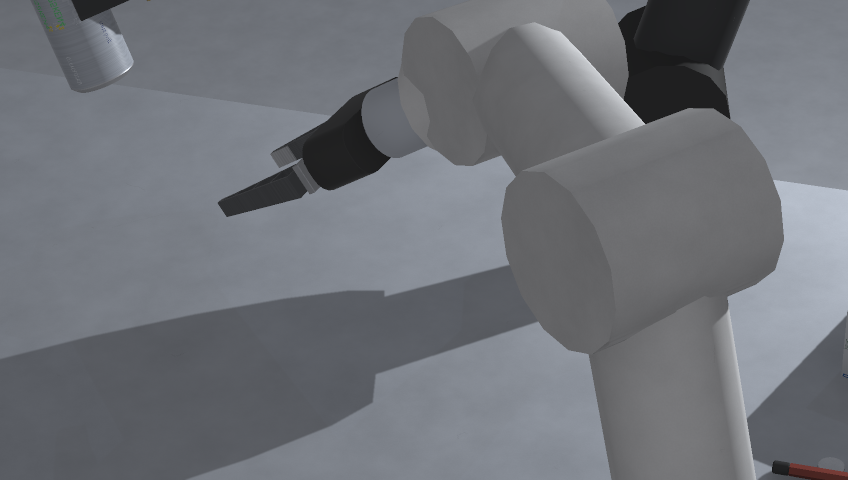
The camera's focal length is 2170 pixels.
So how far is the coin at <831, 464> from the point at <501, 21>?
0.4 metres
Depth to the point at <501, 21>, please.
1.4 metres
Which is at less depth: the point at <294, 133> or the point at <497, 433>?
the point at <497, 433>
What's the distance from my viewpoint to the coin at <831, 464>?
1.5 metres
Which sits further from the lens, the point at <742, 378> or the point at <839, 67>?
the point at <839, 67>
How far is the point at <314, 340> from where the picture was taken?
1.7 metres
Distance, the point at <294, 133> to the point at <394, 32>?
1.9 metres
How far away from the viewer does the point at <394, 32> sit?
3.8 metres
